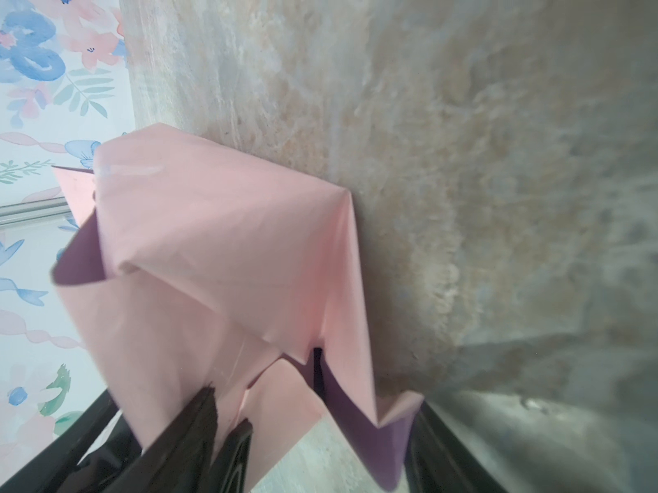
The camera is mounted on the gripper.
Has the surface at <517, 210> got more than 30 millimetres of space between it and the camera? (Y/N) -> Y.
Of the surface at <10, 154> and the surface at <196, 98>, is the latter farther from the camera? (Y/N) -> N.
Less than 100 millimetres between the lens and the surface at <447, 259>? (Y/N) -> Y.
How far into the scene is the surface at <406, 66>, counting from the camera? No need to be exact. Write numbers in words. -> Seventy-seven millimetres.
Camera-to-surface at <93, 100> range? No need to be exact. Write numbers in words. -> Four hundred seventy-one millimetres.
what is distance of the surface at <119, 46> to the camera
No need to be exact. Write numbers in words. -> Four hundred twenty-one millimetres.
